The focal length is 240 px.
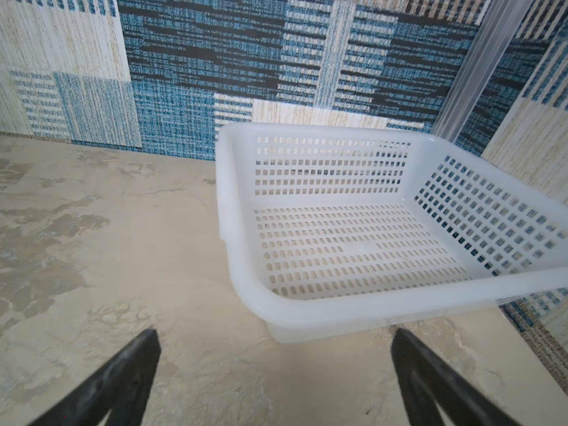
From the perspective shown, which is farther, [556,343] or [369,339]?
[556,343]

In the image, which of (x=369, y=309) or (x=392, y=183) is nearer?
(x=369, y=309)

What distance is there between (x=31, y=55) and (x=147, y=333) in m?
0.541

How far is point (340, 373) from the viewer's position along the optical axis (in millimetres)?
205

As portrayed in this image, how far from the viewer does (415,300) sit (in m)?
0.142

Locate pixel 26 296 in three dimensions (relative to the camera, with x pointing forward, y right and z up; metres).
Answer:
(0.207, -0.231, -0.070)

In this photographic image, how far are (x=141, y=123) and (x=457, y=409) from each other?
0.532 meters

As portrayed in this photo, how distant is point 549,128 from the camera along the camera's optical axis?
0.301 meters

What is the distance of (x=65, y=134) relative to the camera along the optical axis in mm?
441

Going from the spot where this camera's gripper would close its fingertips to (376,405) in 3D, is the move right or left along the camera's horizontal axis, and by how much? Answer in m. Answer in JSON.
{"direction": "right", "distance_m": 0.076}

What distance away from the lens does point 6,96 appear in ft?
1.319

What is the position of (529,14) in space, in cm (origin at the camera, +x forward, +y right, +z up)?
(33.4, 33.3, 25.2)

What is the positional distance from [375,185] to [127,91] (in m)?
0.454

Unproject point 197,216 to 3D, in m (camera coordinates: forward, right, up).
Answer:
(0.321, -0.118, -0.005)

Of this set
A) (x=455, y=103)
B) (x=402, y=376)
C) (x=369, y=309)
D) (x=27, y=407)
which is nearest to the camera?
(x=402, y=376)

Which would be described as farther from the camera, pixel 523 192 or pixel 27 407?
pixel 523 192

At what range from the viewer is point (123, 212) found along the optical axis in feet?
1.001

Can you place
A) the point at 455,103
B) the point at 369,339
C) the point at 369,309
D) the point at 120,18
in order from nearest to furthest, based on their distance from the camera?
1. the point at 369,309
2. the point at 369,339
3. the point at 120,18
4. the point at 455,103

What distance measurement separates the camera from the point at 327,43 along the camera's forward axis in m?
0.387

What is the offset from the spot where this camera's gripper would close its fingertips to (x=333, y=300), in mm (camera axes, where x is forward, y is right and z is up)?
(35, 31, 6)

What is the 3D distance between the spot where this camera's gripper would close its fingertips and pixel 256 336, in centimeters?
13.4

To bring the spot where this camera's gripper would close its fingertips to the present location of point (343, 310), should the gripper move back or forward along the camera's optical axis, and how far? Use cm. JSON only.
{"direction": "forward", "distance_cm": 3.2}

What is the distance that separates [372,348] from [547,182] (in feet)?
0.951

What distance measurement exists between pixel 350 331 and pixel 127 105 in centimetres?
49.0

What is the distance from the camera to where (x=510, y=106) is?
351 mm

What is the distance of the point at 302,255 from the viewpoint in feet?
0.941

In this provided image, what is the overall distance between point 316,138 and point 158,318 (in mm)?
279
